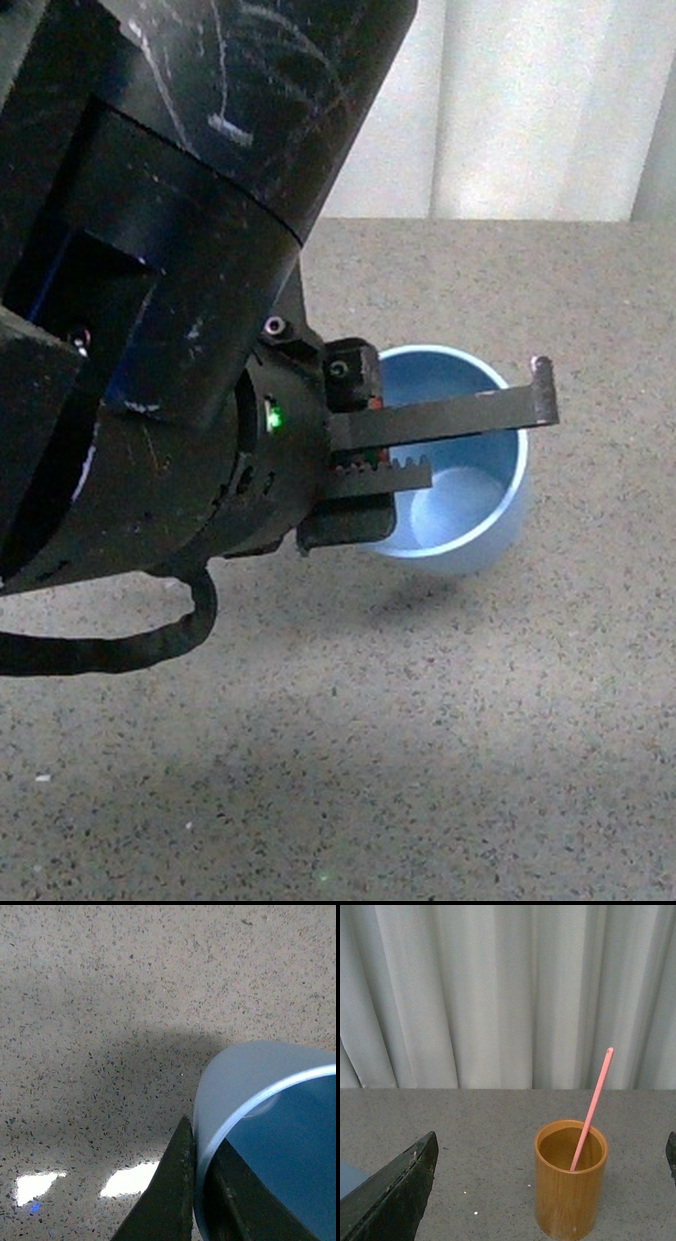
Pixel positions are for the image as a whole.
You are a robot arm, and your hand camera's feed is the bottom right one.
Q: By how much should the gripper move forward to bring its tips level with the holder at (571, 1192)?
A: around 4.5 in
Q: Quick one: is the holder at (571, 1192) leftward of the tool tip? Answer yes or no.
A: no
